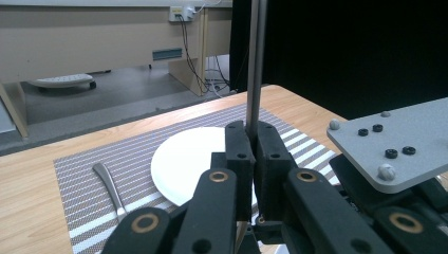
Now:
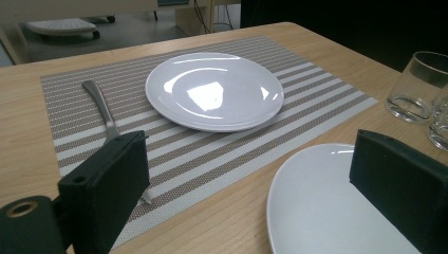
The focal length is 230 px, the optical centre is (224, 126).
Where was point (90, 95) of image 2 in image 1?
[100, 179]
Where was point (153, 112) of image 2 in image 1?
[158, 194]
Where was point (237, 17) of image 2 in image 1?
[226, 64]
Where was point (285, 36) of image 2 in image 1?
[272, 101]
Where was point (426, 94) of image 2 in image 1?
hidden
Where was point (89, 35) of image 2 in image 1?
[86, 86]
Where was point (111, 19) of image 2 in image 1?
[108, 71]
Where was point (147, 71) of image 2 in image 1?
[151, 148]
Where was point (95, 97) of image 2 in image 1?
[105, 181]
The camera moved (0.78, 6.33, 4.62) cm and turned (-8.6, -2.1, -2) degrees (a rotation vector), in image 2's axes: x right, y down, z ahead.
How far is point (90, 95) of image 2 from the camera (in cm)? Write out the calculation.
In image 1: (100, 179)
Lens distortion: small
Corrected for the turn = (100, 179) rotated by (8.6, 2.1, 2) degrees = (112, 139)
Parallax in y = 139 - 95 = 44 px
Pixels from centre = 139 - 126 = 13 px
Depth = (focal length * move down - pixels from centre * move ahead) / parallax = (230 * 6.33 - 13 * 4.62) / 44 = (1455.9 - 60.06) / 44 = 1395.84 / 44 = 31.7 cm
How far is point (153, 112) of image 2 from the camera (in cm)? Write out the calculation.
In image 1: (158, 194)
Lens distortion: small
Corrected for the turn = (158, 194) rotated by (8.6, 2.1, 2) degrees = (167, 155)
Parallax in y = 155 - 112 = 43 px
Pixels from centre = 155 - 126 = 29 px
Depth = (focal length * move down - pixels from centre * move ahead) / parallax = (230 * 6.33 - 29 * 4.62) / 43 = (1455.9 - 133.98) / 43 = 1321.92 / 43 = 30.7 cm
